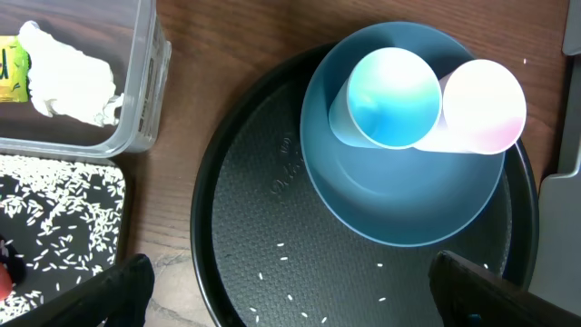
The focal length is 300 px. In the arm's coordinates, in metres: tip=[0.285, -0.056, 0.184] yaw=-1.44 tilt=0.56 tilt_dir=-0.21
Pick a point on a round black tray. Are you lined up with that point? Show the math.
Round black tray: at (259, 209)
Spot straight below the gripper: (251, 212)
Offset right in the picture ≈ 0.007 m
Offset up in the picture ≈ 0.003 m
Picture right, in the arm's axes = (cos(yaw), sin(yaw)) = (cos(-1.44), sin(-1.44)) = (0.130, -0.991)
Picture up, in the arm's axes = (-sin(yaw), cos(yaw)) = (0.991, 0.130)
Move = offset right * picture right + offset up * picture up = 0.007 * (0.130, -0.991) + 0.003 * (0.991, 0.130) = (0.004, -0.007) m
New position = tip + move = (0.285, -0.056) + (0.004, -0.007) = (0.289, -0.063) m
Distance to move = sqrt(0.004^2 + (-0.007)^2) = 0.008 m
Lined up (within 0.02 m)? 0.008 < 0.02, so yes
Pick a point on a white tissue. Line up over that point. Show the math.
White tissue: at (71, 86)
Spot straight below the gripper: (251, 212)
Offset right in the picture ≈ -0.147 m
Offset up in the picture ≈ 0.104 m
Picture right, in the arm's axes = (cos(yaw), sin(yaw)) = (cos(-1.44), sin(-1.44)) = (0.130, -0.991)
Picture up, in the arm's axes = (-sin(yaw), cos(yaw)) = (0.991, 0.130)
Move = offset right * picture right + offset up * picture up = -0.147 * (0.130, -0.991) + 0.104 * (0.991, 0.130) = (0.084, 0.159) m
New position = tip + move = (0.285, -0.056) + (0.084, 0.159) = (0.369, 0.103) m
Distance to move = sqrt(0.084^2 + 0.159^2) = 0.180 m
Lined up to begin with (within 0.02 m)? 0.180 >= 0.02, so no
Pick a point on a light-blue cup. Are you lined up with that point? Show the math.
Light-blue cup: at (386, 107)
Spot straight below the gripper: (251, 212)
Offset right in the picture ≈ 0.118 m
Offset up in the picture ≈ 0.097 m
Picture right, in the arm's axes = (cos(yaw), sin(yaw)) = (cos(-1.44), sin(-1.44)) = (0.130, -0.991)
Picture up, in the arm's axes = (-sin(yaw), cos(yaw)) = (0.991, 0.130)
Move = offset right * picture right + offset up * picture up = 0.118 * (0.130, -0.991) + 0.097 * (0.991, 0.130) = (0.111, -0.104) m
New position = tip + move = (0.285, -0.056) + (0.111, -0.104) = (0.396, -0.160) m
Distance to move = sqrt(0.111^2 + (-0.104)^2) = 0.152 m
Lined up (within 0.02 m)? 0.152 >= 0.02, so no
